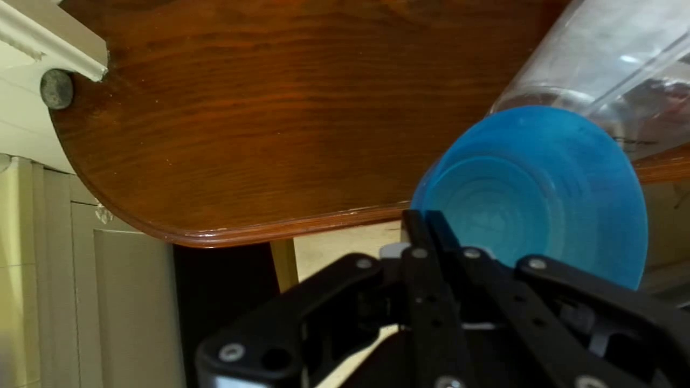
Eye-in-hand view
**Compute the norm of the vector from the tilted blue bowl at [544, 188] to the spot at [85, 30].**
about 38.6 centimetres

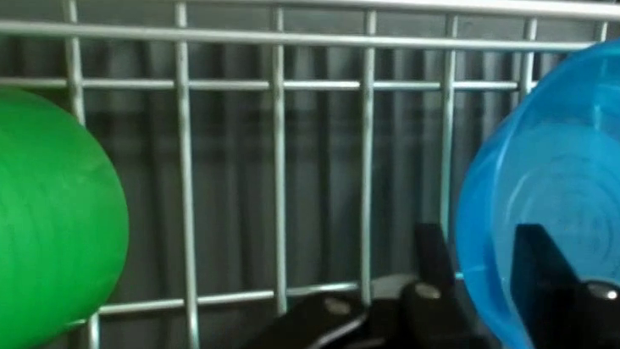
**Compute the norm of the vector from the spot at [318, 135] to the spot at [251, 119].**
about 2.6 centimetres

